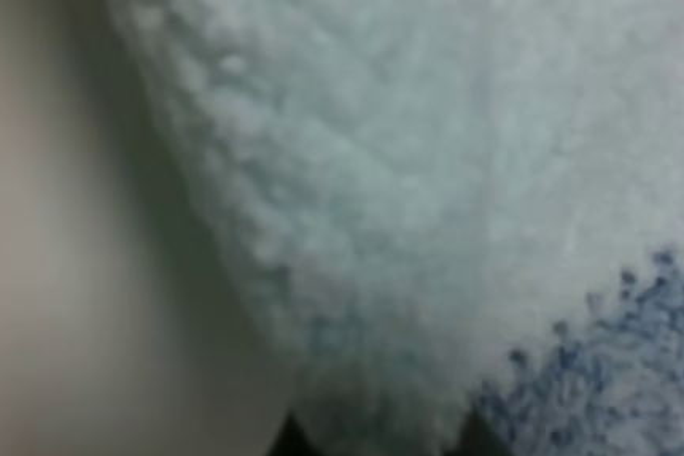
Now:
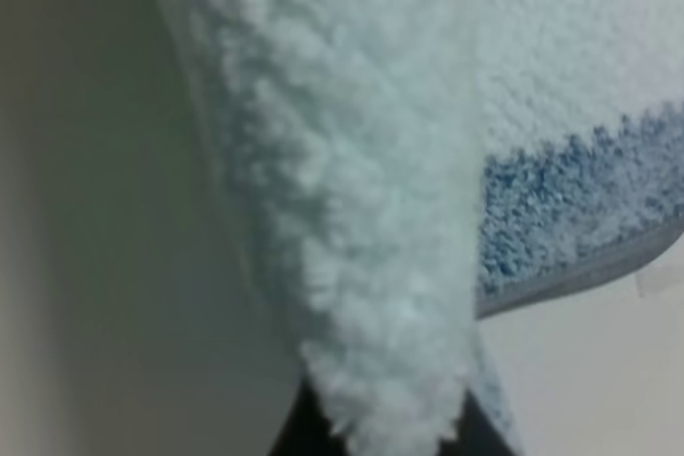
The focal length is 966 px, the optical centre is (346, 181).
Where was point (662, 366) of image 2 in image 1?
out of view
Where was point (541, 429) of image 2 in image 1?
out of view
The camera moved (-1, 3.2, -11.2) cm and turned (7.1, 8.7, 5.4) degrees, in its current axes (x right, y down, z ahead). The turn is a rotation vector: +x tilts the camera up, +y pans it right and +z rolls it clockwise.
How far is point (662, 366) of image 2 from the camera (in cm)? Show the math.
Same point in image 1: out of view, so can't triangulate
Estimated depth: about 33.5 cm
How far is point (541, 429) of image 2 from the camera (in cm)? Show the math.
Same point in image 1: out of view, so can't triangulate
Estimated depth: about 32.2 cm
